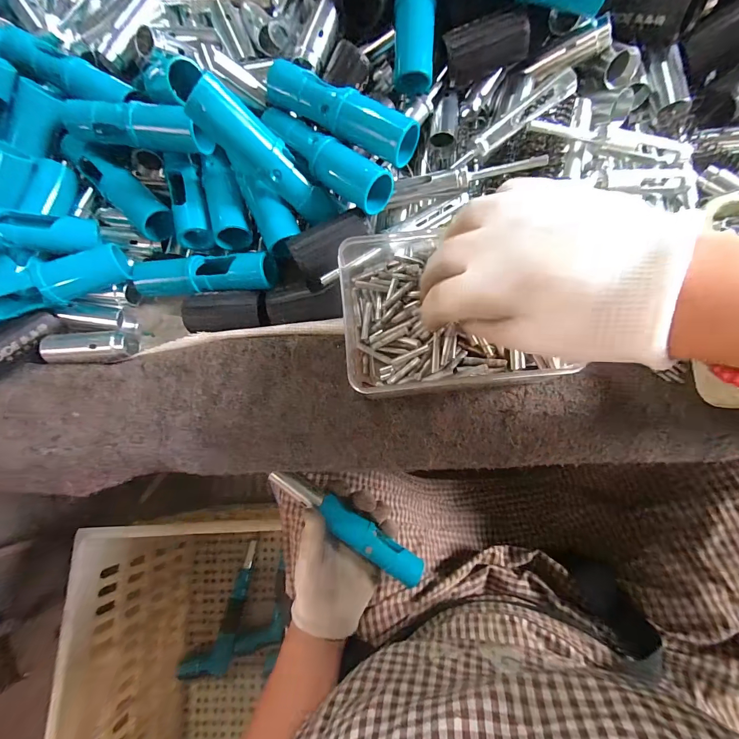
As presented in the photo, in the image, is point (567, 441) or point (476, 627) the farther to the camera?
point (476, 627)

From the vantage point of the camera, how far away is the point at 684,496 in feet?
1.21

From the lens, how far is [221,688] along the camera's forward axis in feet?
2.46

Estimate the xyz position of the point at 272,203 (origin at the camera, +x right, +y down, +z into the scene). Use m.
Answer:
(-0.074, -0.127, 0.273)

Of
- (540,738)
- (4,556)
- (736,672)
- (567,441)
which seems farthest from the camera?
(4,556)

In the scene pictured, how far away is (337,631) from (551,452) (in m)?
0.26

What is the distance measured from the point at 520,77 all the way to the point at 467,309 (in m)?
0.25

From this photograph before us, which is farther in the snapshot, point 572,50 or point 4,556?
point 4,556

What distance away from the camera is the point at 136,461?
11.13 inches

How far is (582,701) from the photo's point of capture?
0.632 feet

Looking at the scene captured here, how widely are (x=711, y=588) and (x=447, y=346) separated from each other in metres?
0.36

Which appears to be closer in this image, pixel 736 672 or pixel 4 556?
pixel 736 672

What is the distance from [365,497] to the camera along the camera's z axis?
357mm

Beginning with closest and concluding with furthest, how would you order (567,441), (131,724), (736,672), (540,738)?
1. (540,738)
2. (567,441)
3. (736,672)
4. (131,724)

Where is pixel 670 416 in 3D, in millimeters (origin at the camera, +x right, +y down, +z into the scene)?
(208, 33, 248)

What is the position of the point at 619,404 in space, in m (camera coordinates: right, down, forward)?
(0.175, 0.024, 0.250)

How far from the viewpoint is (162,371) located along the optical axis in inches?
11.26

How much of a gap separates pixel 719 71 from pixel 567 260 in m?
0.28

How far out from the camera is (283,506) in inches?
15.84

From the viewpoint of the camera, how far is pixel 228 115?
0.762 ft

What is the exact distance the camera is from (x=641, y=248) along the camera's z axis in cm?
14.2

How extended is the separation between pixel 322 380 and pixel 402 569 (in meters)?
0.22

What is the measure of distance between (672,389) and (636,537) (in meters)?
0.24
